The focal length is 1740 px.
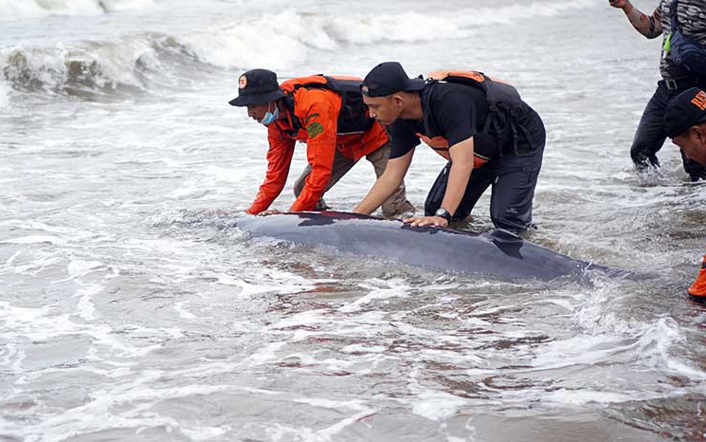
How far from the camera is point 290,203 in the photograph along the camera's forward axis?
55.2ft

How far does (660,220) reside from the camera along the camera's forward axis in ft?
47.1

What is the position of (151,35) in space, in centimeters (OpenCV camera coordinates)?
(-486, -446, 4182)

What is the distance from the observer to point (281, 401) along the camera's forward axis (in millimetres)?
7865

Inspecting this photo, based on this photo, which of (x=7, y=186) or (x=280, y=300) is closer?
(x=280, y=300)

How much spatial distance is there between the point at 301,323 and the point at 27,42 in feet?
125

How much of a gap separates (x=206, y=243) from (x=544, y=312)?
4275 millimetres

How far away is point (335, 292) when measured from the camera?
1116 cm

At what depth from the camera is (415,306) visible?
34.5 feet

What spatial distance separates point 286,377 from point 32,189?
9.59 meters

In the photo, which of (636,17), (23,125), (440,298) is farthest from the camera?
(23,125)

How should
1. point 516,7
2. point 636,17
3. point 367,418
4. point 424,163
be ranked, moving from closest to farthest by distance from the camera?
point 367,418
point 636,17
point 424,163
point 516,7

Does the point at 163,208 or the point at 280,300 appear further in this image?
the point at 163,208

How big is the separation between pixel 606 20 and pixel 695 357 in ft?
164

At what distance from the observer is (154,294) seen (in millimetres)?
11216

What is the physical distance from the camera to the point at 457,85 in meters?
11.8

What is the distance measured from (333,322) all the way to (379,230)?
7.35ft

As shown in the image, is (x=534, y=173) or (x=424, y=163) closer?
(x=534, y=173)

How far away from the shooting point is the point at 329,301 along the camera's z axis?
1085 centimetres

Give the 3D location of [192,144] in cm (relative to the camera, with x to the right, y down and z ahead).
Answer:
(-208, -99, 2253)

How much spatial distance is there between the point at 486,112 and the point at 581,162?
7455 millimetres

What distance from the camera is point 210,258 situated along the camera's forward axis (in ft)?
42.1

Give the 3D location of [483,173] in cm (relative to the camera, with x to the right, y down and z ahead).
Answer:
(102, -37, 1356)
